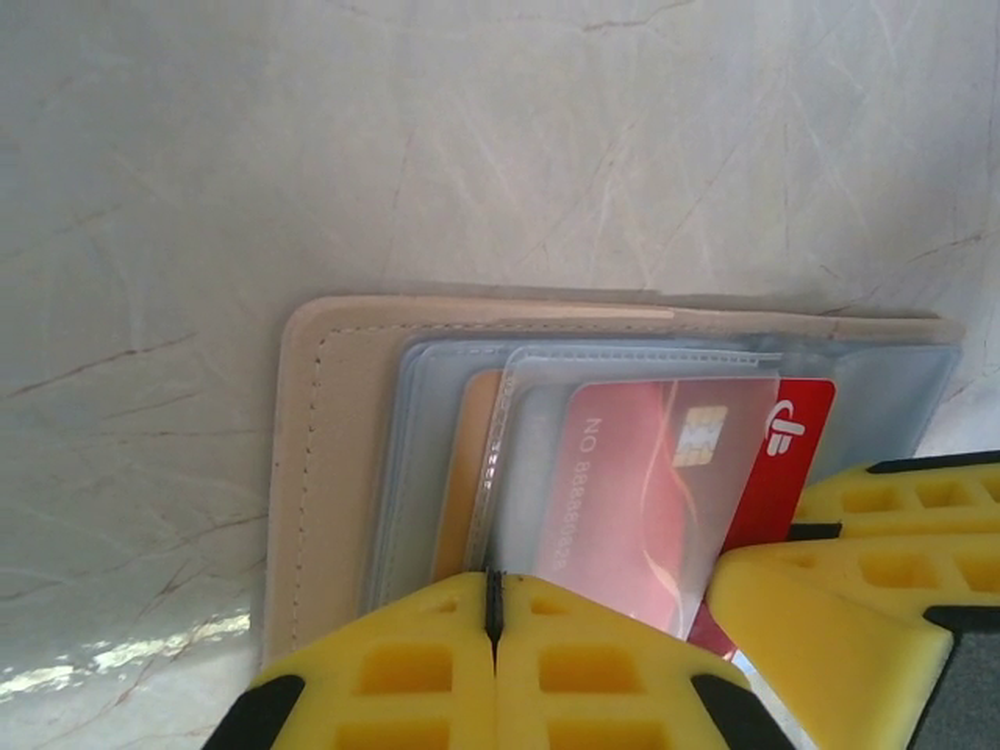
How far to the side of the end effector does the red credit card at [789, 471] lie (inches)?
2 in to the right, roughly.
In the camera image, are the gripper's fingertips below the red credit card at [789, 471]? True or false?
True.
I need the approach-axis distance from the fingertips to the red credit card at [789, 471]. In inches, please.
Close to 1 in.
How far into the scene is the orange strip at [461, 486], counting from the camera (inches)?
The depth is 3 in.
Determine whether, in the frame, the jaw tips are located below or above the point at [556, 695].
In the frame, the jaw tips are above the point at [556, 695].
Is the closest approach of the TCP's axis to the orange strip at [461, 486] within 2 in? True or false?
True
